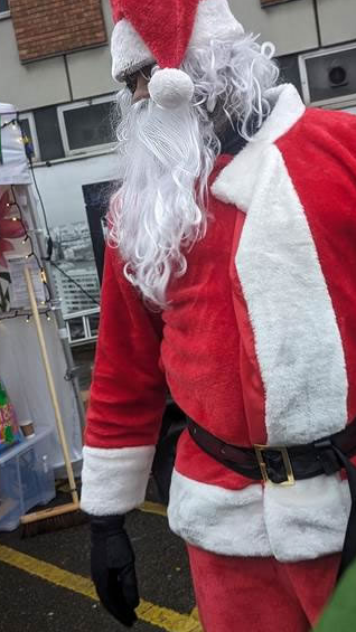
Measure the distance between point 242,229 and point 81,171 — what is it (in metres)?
6.10

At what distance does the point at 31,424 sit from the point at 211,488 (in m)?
3.41

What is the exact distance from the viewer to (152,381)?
1777 millimetres

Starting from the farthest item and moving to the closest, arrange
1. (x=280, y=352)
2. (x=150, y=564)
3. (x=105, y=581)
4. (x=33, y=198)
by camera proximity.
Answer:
(x=33, y=198), (x=150, y=564), (x=105, y=581), (x=280, y=352)

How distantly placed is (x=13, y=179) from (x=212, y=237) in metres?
3.07

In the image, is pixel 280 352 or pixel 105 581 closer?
pixel 280 352

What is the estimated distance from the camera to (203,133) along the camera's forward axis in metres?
1.54

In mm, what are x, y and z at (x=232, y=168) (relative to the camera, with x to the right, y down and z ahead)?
(116, -314, 1434)

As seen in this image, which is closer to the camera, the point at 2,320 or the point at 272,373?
the point at 272,373

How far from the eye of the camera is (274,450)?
1.34 metres

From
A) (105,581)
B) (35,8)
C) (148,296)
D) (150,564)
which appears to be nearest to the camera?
(148,296)

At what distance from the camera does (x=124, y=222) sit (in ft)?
5.35

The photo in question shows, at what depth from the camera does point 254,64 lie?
1.55 m

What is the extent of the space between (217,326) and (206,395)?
15cm

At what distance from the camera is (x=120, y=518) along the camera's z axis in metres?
1.80

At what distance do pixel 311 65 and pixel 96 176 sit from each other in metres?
2.43

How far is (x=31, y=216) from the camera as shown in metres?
4.56

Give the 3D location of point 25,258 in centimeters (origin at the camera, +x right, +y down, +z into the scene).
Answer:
(-100, -37, 450)

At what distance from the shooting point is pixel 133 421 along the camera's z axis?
1780 mm

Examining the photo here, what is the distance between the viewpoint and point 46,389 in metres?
4.76

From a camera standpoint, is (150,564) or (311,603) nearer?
(311,603)

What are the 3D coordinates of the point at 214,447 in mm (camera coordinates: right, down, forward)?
(80, 290, 1460)

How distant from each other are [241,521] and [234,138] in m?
0.86
